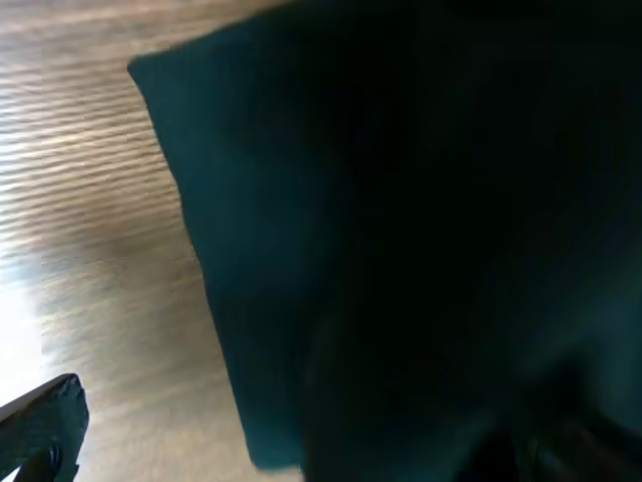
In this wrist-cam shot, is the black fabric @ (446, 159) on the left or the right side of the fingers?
right
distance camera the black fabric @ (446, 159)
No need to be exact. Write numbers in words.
thirteen centimetres
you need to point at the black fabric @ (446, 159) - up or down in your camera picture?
up
